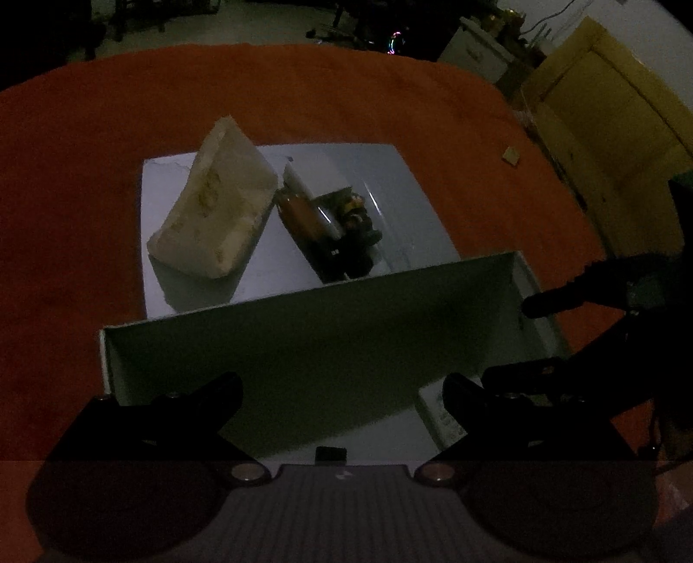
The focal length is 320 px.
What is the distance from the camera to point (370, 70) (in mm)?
552

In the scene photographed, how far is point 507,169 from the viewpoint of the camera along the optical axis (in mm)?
536

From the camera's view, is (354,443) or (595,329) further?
(595,329)

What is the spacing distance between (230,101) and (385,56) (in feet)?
1.47

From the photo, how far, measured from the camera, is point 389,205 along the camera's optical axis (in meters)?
0.37

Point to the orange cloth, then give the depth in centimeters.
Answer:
(87,173), 28.1 centimeters

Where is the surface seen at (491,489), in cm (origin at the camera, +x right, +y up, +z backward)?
(2.7, -3.7, -5.1)

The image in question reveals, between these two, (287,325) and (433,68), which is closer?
(287,325)

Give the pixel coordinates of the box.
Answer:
[303,342]

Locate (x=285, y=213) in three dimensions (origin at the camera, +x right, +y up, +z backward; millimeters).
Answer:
(-65, 85, -309)

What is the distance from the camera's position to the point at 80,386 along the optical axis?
202 mm

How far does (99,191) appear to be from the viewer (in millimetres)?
280

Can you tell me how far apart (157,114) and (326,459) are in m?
0.49

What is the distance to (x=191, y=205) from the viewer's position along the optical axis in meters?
0.21

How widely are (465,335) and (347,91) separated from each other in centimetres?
45.1

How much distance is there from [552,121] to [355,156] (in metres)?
0.71

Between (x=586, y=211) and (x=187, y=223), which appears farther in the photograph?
(x=586, y=211)

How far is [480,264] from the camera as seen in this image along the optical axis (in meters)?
0.26

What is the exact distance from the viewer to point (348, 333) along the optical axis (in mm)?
298
